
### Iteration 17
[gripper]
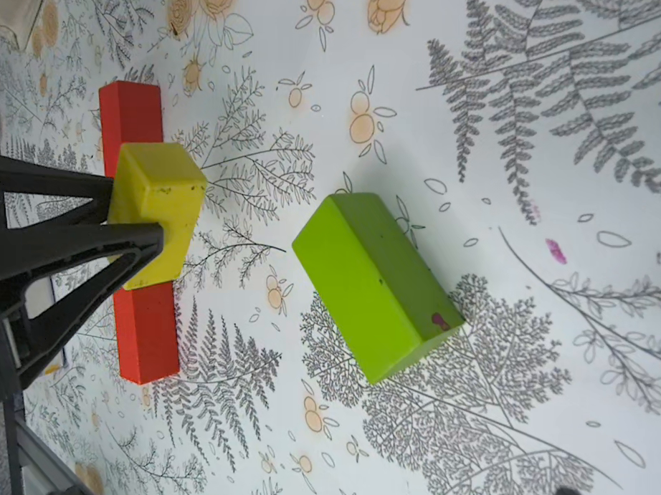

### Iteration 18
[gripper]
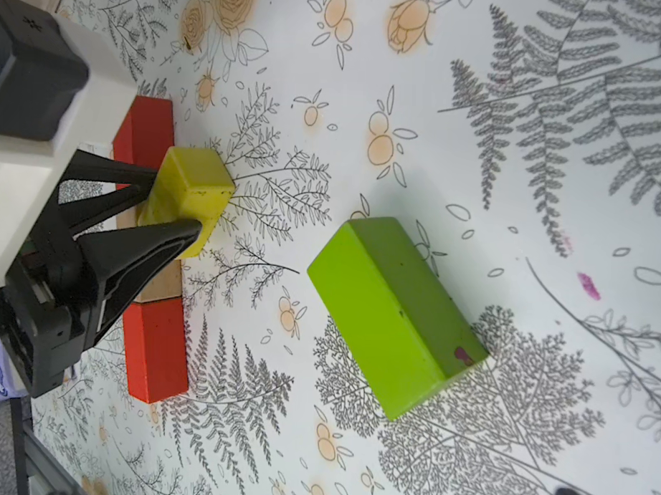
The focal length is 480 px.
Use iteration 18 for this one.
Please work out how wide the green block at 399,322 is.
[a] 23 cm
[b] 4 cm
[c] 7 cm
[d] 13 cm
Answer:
b
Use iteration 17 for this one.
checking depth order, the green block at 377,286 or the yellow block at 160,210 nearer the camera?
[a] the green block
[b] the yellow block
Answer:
a
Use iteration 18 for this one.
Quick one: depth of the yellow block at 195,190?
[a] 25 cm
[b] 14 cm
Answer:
a
